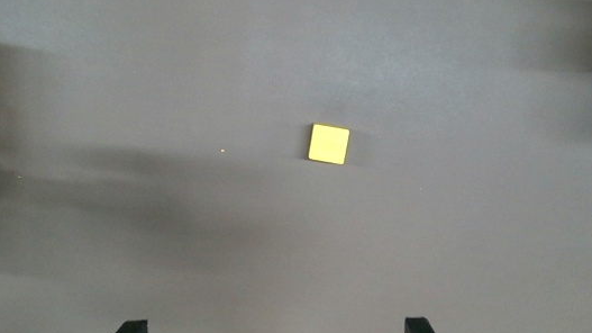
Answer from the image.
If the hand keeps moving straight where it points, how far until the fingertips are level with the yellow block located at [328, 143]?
about 0.446 m

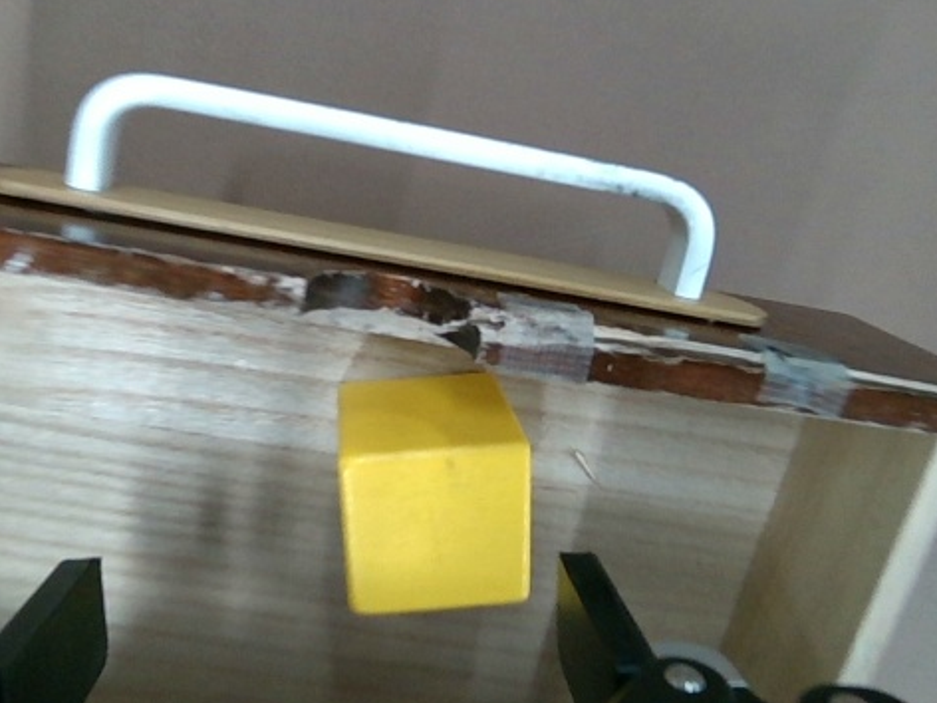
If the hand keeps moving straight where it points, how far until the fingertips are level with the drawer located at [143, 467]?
about 0.082 m

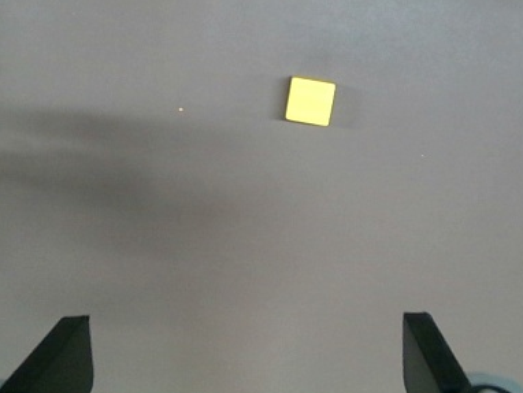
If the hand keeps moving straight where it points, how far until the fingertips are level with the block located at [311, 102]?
about 0.445 m

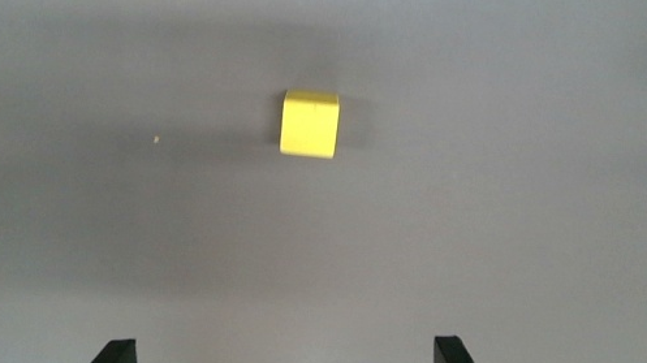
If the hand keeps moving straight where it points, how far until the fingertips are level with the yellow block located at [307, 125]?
about 0.298 m

